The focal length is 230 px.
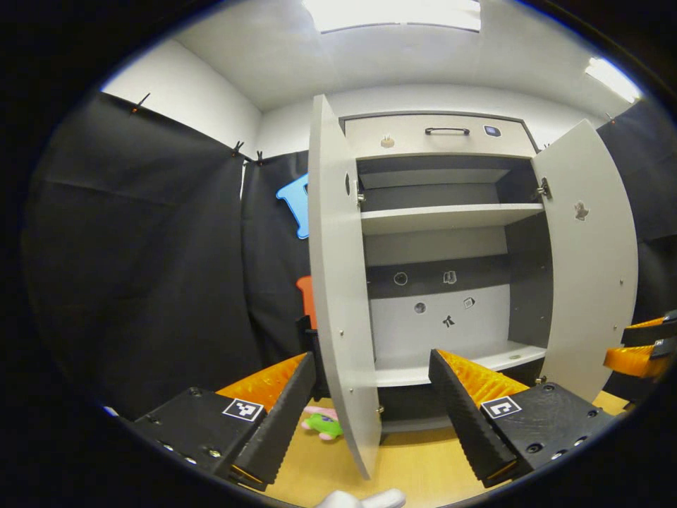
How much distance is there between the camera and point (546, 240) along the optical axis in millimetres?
377

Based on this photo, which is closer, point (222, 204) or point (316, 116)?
point (316, 116)

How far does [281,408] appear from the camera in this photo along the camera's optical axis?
0.261 feet

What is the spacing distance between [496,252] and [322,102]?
72.9cm

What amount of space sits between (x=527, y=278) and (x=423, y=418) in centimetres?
60.7

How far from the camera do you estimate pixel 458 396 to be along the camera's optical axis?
75 mm

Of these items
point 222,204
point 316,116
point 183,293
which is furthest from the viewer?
point 222,204

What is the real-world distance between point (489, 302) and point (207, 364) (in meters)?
1.050

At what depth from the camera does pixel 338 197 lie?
0.969 feet

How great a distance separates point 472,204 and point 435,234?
0.183 meters

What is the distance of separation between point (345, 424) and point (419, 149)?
58.7 cm

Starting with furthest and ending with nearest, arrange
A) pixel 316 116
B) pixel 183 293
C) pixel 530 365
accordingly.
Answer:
pixel 183 293 > pixel 530 365 > pixel 316 116

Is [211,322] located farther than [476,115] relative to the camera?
Yes

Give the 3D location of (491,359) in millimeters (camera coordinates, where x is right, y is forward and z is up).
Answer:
(413, 460, -342)

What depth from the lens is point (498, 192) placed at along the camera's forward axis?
2.008 feet

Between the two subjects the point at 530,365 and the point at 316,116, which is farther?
the point at 530,365

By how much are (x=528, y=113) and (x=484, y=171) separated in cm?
192.6

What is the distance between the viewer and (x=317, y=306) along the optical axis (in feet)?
0.704

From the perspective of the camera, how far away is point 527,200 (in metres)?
0.436

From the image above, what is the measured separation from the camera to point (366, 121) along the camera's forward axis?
0.479 metres

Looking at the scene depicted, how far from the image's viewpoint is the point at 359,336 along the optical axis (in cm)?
33.1

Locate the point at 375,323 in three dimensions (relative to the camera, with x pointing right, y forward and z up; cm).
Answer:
(12.2, 73.6, -27.2)

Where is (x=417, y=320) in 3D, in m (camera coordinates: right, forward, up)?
(0.262, 0.704, -0.260)
